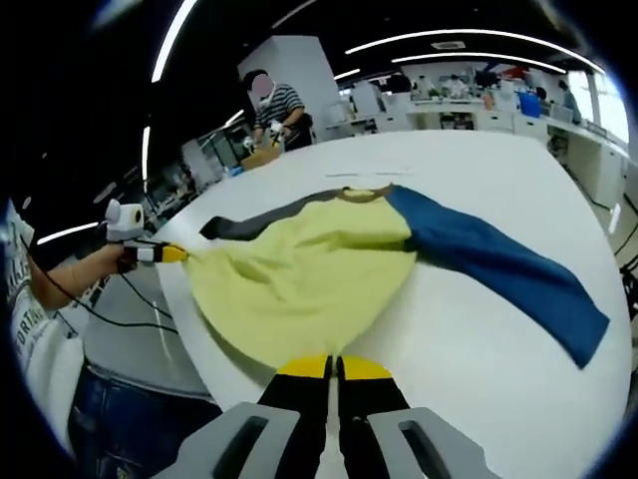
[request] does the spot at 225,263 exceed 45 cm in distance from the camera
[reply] nope
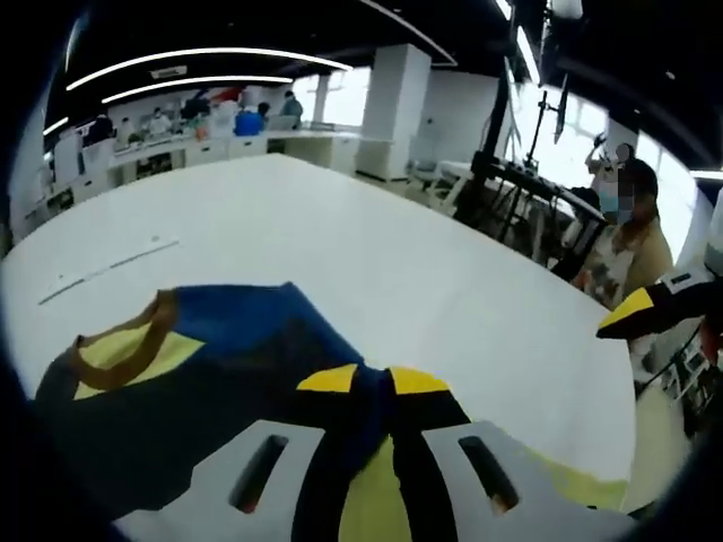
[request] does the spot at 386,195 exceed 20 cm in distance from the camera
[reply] yep
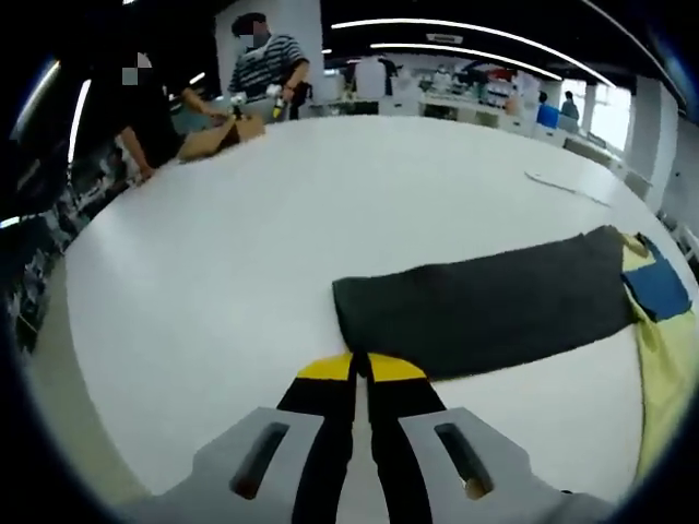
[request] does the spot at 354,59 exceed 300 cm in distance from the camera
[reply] yep
